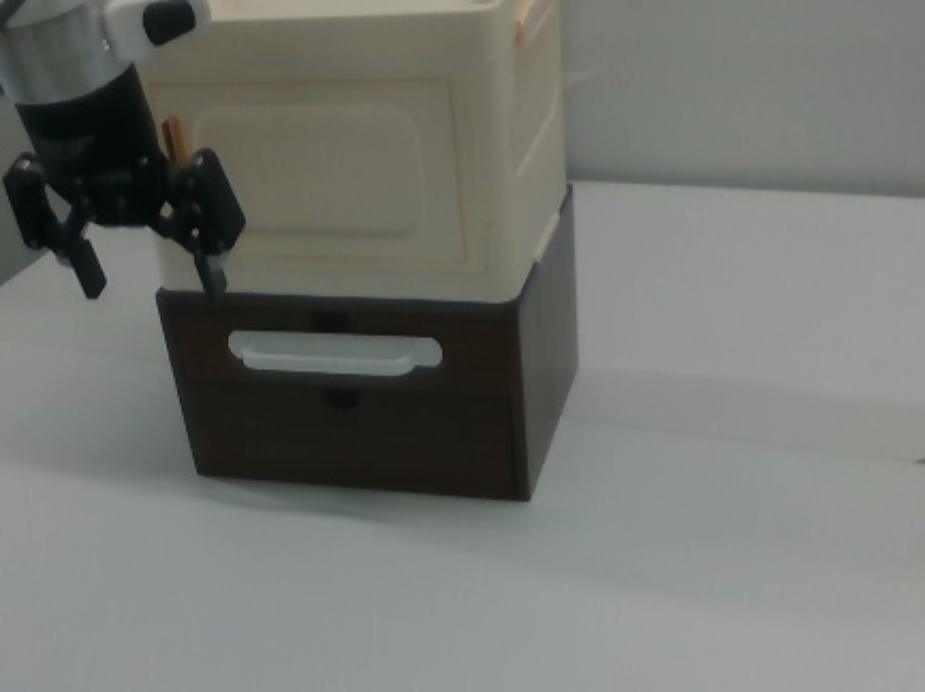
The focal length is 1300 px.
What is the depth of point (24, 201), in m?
0.840
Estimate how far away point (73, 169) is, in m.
0.776
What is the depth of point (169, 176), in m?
0.803
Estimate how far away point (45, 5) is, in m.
0.700
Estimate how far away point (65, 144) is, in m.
0.764
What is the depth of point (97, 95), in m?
0.760
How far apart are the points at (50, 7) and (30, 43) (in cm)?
2.3
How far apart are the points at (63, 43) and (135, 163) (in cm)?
9.7
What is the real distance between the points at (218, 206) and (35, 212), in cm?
13.0
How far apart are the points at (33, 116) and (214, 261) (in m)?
0.147
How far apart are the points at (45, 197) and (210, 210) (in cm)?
12.8
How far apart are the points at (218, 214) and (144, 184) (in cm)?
5.0
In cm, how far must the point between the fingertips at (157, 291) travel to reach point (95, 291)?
4.4
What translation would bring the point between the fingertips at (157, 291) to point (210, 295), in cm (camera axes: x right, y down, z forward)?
3.9, 0.6, -2.6
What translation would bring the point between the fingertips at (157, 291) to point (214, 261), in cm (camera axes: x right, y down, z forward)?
4.4, -1.4, -4.4
